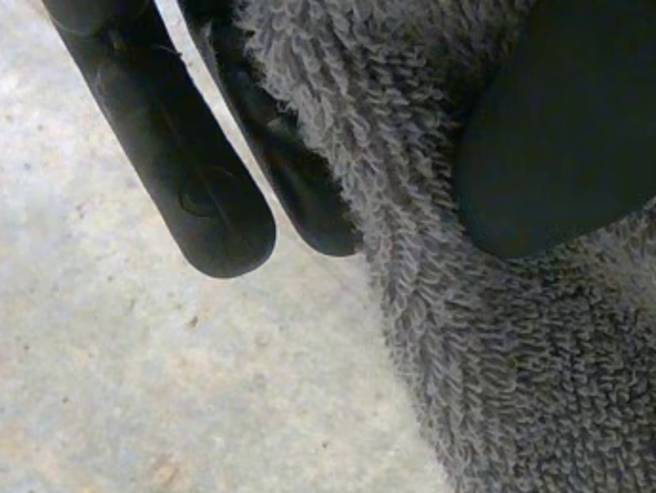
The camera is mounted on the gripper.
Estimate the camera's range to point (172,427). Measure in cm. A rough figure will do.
71 centimetres
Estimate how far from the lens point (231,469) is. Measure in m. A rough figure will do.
0.70 metres
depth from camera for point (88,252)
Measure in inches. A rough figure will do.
30 inches
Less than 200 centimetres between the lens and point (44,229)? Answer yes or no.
yes
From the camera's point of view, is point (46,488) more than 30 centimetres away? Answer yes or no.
yes
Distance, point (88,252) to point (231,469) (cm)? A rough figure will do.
25 centimetres
